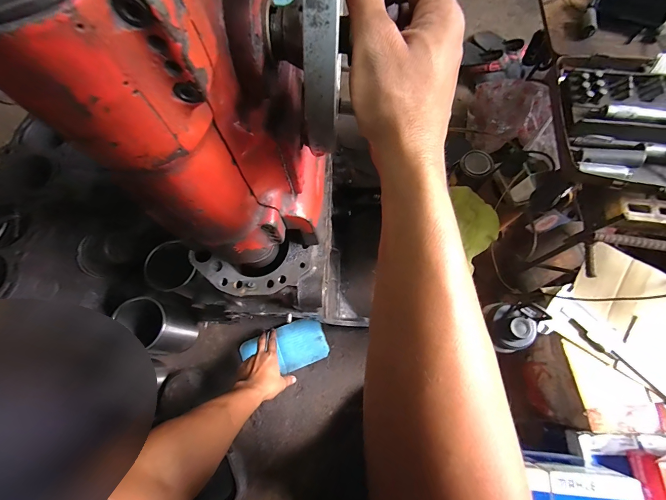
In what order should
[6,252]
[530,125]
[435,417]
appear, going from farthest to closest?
1. [530,125]
2. [6,252]
3. [435,417]

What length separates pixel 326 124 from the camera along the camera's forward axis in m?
0.193

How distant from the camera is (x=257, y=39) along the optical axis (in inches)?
8.01

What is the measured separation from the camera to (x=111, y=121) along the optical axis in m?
0.154

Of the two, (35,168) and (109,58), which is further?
(35,168)

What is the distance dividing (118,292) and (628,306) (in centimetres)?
97.6

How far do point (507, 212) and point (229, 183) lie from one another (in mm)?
599

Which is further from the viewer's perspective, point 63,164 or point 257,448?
point 257,448

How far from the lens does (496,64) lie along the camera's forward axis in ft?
2.843

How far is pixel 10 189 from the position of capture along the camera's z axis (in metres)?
0.560

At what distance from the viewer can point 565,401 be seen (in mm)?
537

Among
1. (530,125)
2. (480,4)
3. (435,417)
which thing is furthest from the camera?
(480,4)

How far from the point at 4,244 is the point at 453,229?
695mm

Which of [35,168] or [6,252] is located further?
[35,168]

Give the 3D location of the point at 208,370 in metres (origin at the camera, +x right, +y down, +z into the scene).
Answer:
(-0.279, 0.269, 0.702)

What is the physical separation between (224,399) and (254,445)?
267 mm

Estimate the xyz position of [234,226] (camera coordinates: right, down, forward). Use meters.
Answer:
(-0.096, -0.023, 0.304)

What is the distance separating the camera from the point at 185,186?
0.224 m

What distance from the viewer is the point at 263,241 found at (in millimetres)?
363

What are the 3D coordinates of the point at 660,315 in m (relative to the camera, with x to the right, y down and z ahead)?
(0.540, 0.109, 0.516)

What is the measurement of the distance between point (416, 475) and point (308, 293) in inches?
11.61

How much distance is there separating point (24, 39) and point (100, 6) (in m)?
0.029

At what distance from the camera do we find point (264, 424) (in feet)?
2.161
